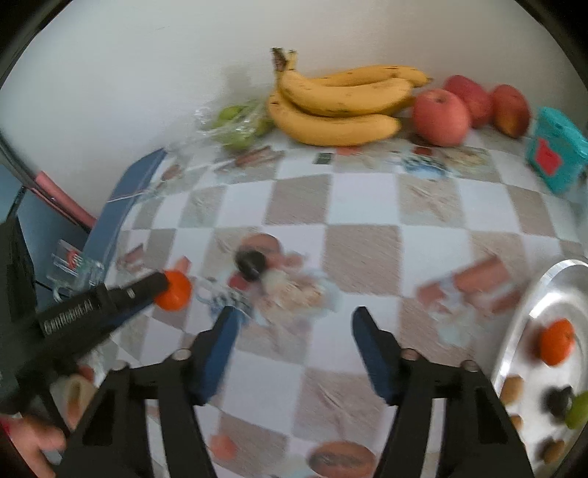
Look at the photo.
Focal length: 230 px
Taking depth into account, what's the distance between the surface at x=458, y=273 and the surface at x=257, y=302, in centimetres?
Approximately 17.4 cm.

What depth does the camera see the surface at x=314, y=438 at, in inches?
Approximately 5.1 in.

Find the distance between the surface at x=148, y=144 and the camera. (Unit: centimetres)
Approximately 46.7 cm.

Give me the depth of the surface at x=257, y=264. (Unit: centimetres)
Approximately 19.4 cm.

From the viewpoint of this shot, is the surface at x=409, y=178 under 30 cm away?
Yes.

